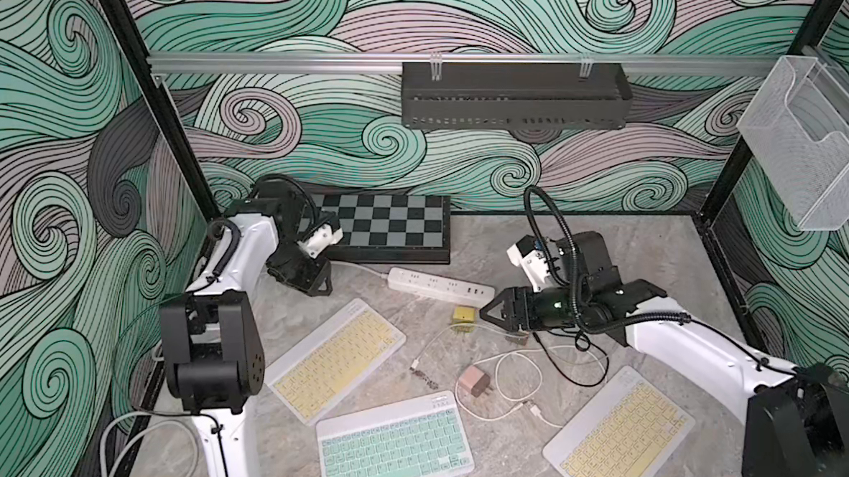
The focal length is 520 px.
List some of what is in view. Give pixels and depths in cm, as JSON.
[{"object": "green wireless keyboard", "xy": [369, 451], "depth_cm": 87.7}]
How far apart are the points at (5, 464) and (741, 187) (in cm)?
139.0
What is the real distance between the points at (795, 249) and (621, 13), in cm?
54.9
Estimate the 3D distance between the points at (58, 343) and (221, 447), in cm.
36.8
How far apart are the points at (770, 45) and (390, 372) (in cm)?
93.0
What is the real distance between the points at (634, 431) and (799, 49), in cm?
73.9
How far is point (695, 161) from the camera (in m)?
1.174
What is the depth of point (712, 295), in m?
1.095
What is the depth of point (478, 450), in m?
0.879
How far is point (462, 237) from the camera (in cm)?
120.5
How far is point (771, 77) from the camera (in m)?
0.908
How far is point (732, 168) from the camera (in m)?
1.150
